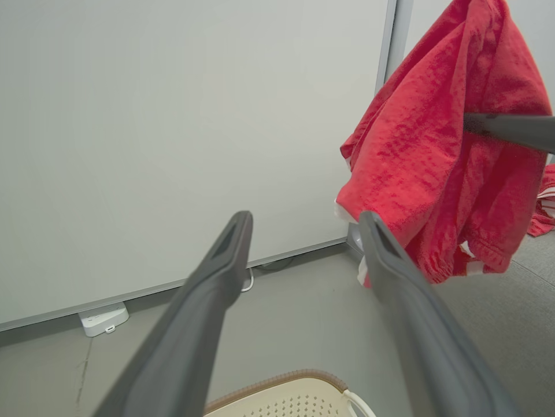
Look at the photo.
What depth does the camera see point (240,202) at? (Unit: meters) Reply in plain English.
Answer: Its depth is about 0.722 metres.
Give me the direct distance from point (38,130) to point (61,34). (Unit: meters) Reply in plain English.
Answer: My estimate is 0.164 metres.
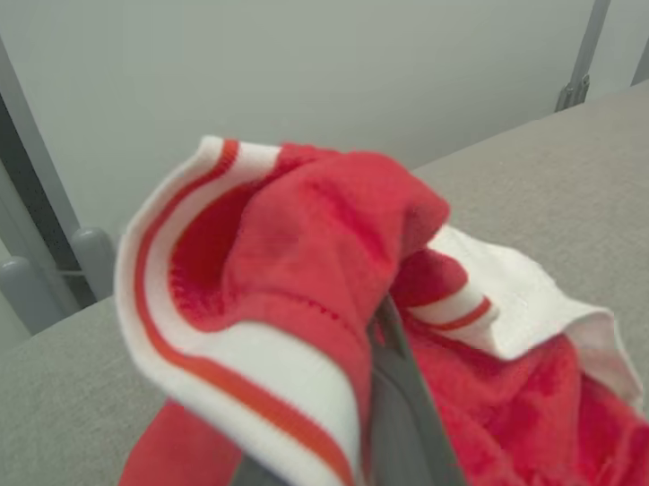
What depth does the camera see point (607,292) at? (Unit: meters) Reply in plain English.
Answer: Its depth is about 0.223 metres.
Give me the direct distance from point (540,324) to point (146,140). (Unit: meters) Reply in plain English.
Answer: My estimate is 0.486 metres.
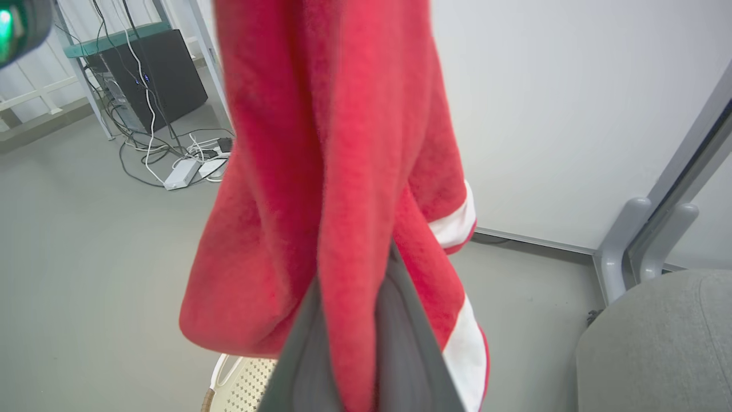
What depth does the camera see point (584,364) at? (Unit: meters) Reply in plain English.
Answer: Its depth is about 0.402 metres.
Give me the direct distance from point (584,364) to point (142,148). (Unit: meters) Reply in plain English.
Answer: My estimate is 1.923 metres.
